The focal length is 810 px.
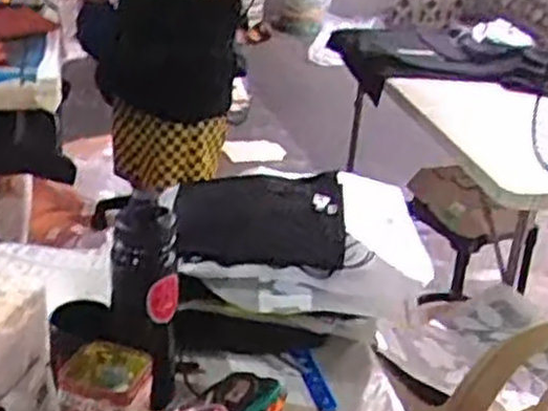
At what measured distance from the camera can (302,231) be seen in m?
1.122

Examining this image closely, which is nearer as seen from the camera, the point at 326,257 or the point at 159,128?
the point at 326,257

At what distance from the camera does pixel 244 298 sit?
107.2cm

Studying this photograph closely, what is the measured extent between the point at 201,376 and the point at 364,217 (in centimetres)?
34.8

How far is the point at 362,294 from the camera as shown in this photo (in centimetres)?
107.8

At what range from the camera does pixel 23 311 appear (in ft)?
3.278

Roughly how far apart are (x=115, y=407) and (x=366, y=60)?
68.15 inches

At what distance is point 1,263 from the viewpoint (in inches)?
49.22

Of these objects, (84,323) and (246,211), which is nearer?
(84,323)

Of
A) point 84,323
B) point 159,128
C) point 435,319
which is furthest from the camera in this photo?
point 159,128

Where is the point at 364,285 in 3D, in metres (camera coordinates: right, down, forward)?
(0.120, 0.107, 1.085)

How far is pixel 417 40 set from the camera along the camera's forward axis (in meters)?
2.552

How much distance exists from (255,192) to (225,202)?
0.050 metres

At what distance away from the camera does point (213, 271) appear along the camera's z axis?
1.076 metres

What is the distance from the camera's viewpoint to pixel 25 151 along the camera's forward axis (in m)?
1.420

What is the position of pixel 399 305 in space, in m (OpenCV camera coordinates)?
(0.169, 0.134, 1.094)

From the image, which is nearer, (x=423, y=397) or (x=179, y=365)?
(x=179, y=365)

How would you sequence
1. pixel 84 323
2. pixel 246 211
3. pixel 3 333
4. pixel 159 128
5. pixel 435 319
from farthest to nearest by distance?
pixel 159 128, pixel 435 319, pixel 246 211, pixel 84 323, pixel 3 333

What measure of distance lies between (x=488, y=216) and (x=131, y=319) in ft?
4.180

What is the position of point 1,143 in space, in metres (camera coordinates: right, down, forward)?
(-0.477, -0.109, 1.423)

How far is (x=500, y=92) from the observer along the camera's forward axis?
7.927 feet

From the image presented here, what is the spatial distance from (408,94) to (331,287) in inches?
55.62

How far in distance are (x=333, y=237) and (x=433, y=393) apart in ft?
1.777
